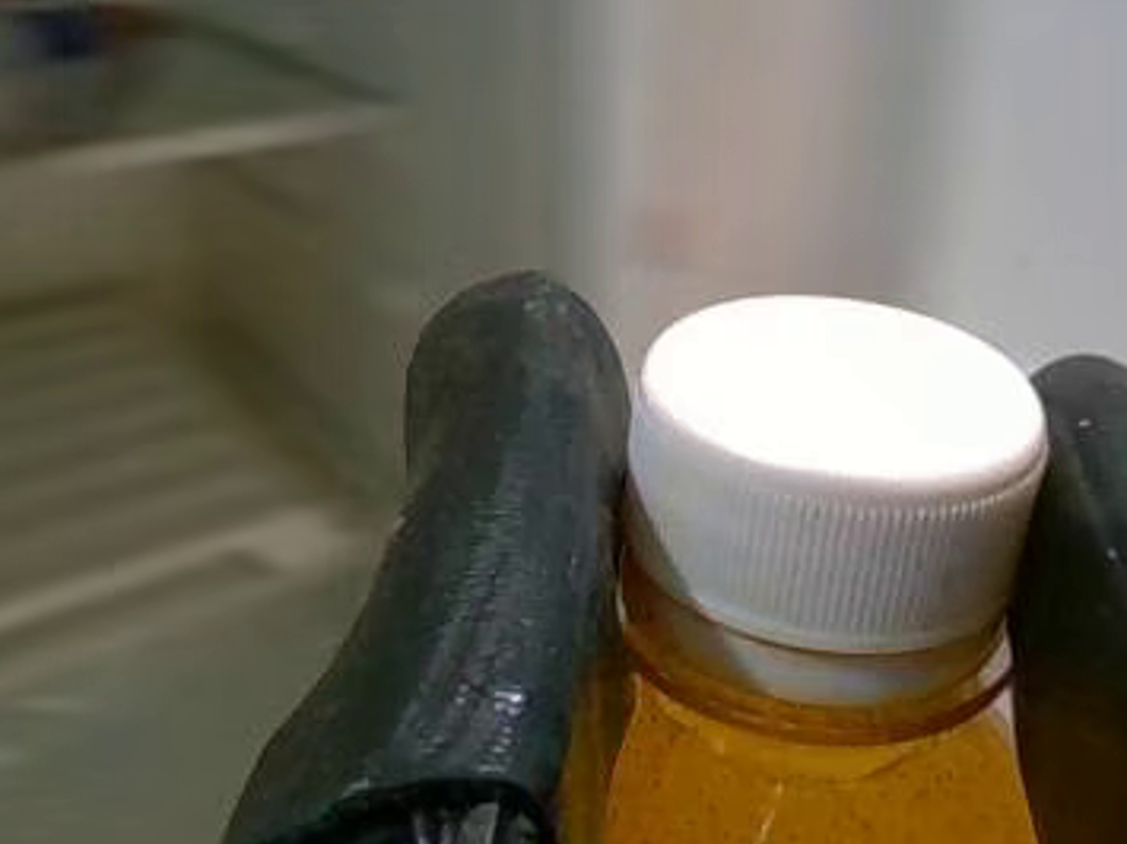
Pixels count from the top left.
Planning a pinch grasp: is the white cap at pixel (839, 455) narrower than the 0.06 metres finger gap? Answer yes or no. Yes.
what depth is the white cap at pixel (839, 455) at Around 7.6 centimetres.
